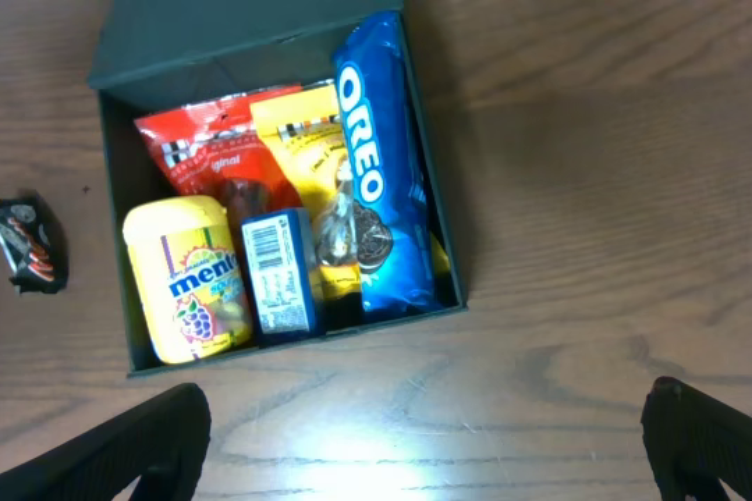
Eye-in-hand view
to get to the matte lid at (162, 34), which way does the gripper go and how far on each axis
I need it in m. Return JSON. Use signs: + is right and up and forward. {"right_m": -0.163, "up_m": 0.077, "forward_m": 0.236}
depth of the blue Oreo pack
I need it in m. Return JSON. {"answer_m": 0.246}
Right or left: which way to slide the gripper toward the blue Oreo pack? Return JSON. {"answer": "left"}
